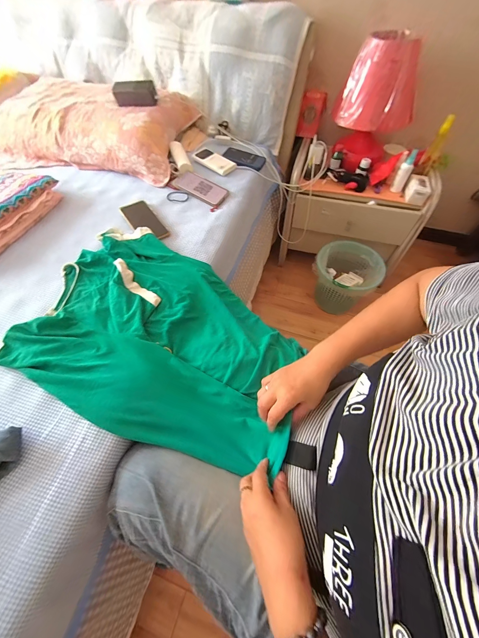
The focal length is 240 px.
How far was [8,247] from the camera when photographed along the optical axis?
622 mm

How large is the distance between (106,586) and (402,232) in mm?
1257

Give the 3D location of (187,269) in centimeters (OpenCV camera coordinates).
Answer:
(-12.6, -12.2, 58.6)

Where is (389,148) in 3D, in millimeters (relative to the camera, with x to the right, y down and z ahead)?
(617, -704, 945)

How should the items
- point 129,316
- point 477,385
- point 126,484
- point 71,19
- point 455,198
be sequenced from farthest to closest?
point 455,198 → point 71,19 → point 129,316 → point 126,484 → point 477,385

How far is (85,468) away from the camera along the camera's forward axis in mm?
420

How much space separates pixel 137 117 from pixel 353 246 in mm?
872

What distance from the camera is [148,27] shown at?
784mm

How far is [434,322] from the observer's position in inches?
12.23

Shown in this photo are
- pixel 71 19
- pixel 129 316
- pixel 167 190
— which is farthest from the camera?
pixel 71 19

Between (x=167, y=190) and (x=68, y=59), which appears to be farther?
(x=68, y=59)

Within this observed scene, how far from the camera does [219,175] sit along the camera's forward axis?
76.6cm

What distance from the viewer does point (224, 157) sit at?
2.565ft

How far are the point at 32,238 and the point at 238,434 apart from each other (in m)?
0.73

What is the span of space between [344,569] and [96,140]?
3.514ft

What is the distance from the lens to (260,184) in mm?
807

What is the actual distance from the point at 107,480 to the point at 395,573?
417 mm

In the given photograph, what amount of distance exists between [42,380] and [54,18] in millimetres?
1307

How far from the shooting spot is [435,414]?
211 mm

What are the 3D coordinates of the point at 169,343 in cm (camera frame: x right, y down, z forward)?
(-13.9, 4.7, 49.6)

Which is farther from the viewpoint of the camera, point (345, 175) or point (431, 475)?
point (345, 175)

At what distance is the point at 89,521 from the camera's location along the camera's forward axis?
15.73 inches

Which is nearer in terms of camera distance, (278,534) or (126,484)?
(278,534)
